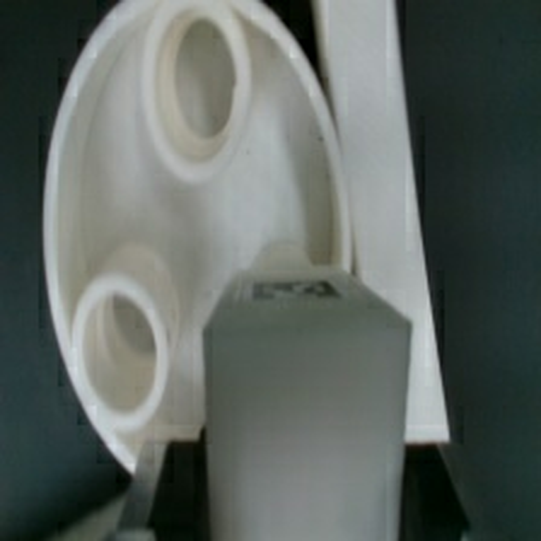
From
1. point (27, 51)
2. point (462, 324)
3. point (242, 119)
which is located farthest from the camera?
point (462, 324)

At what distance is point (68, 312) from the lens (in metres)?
0.132

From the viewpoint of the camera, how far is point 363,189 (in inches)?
4.87

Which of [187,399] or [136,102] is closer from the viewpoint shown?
[136,102]

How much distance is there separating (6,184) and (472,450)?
8.22 inches

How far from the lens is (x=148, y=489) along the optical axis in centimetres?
7.6

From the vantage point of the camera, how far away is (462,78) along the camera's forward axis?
0.146 meters

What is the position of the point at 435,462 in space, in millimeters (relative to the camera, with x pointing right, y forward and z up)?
(34, 81, -23)

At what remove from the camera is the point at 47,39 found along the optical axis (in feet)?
0.465

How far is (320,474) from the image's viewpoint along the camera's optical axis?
0.240ft

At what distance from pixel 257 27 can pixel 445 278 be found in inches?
3.80

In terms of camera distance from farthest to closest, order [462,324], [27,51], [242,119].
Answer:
[462,324]
[27,51]
[242,119]

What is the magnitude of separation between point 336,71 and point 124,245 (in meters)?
0.087

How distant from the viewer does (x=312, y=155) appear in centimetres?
14.1

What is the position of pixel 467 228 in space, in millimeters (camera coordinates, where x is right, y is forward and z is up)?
(79, 156, 9)

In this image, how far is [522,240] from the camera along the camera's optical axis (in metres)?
0.158

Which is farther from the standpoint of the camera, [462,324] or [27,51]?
[462,324]

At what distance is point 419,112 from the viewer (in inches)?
5.82

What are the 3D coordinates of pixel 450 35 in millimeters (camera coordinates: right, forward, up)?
(66, 143, 49)

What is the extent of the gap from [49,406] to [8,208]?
0.051 metres

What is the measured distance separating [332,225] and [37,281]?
121mm

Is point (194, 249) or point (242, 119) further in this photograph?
point (194, 249)

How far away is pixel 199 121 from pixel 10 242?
85 millimetres
